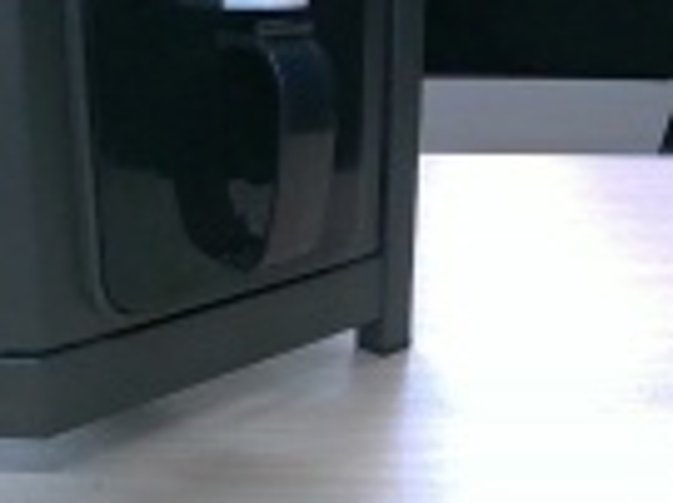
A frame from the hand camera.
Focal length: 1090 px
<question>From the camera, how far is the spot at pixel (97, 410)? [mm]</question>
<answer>approximately 181 mm</answer>
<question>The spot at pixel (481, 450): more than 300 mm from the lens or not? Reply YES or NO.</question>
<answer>NO</answer>
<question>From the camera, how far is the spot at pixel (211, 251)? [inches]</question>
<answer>approximately 7.4 in</answer>
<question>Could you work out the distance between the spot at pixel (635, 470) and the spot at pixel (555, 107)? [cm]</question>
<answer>approximately 121.4 cm</answer>
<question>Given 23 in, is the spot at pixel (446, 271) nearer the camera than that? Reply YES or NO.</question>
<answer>YES</answer>
